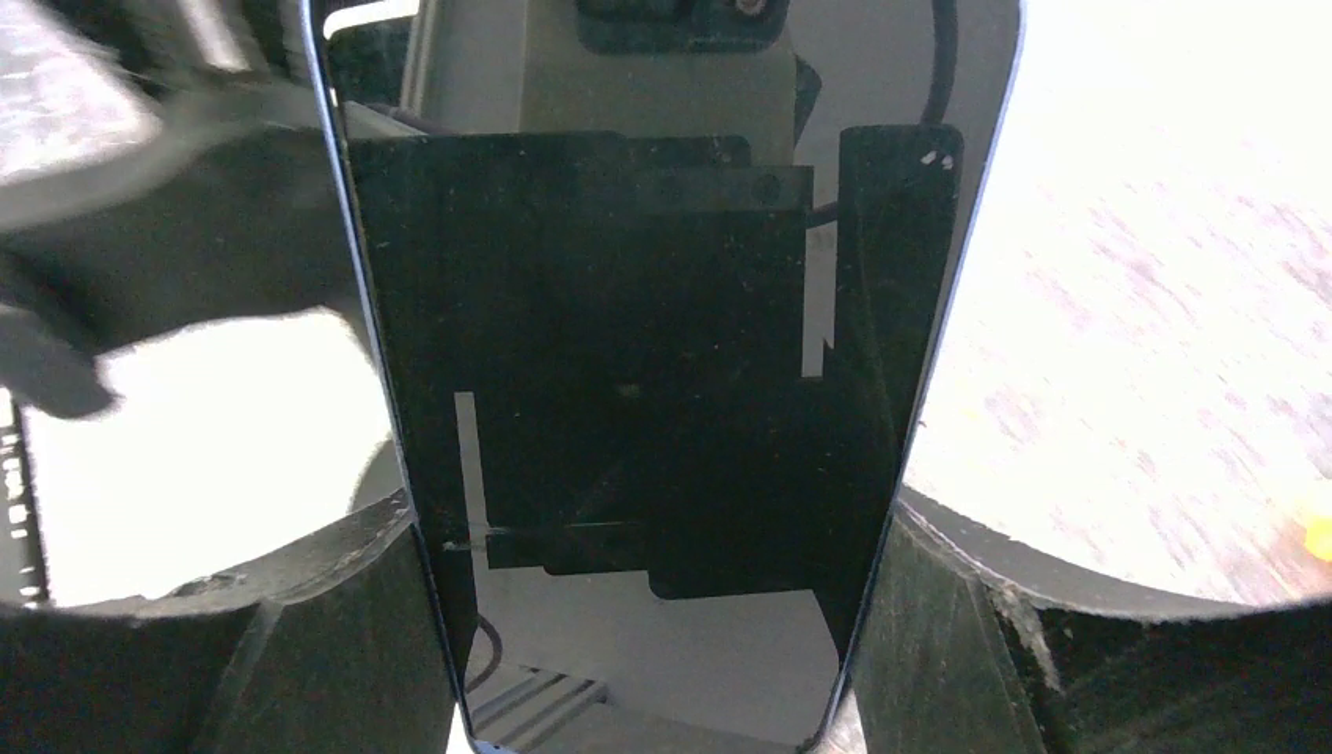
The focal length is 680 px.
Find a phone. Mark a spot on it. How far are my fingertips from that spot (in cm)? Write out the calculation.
Where the fingertips would meet: at (655, 456), depth ~ 15.0 cm
Phone: at (654, 478), depth ~ 9.1 cm
Ahead = object depth - fingertip depth = 9.1 - 15.0 = -5.9 cm
Right of the fingertips ~ 0.0 cm
Down from the fingertips ~ -0.4 cm
Total distance = sqrt(ahead**2 + right**2 + down**2) = sqrt((-5.9)**2 + 0.0**2 + (-0.4)**2) = 5.9 cm
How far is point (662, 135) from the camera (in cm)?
7.0
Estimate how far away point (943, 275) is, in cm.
8.0
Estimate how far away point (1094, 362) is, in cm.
36.5
